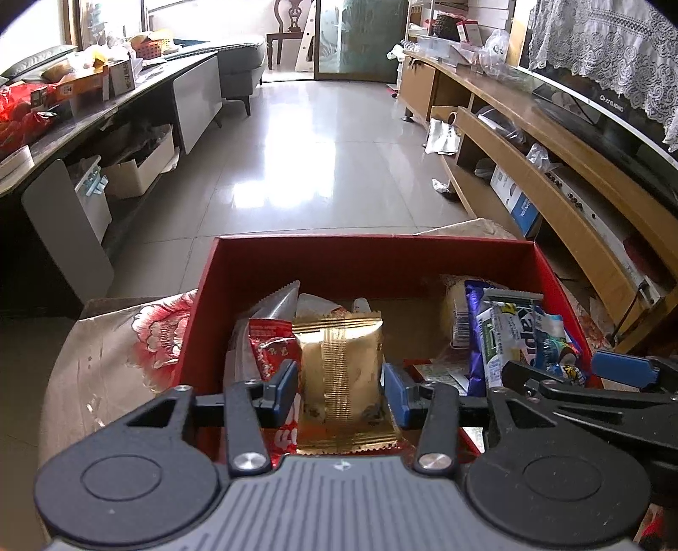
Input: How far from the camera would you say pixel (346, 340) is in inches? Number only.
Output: 6.4
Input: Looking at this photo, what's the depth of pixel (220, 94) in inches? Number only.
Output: 45.1
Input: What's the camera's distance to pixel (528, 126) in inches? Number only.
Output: 16.2
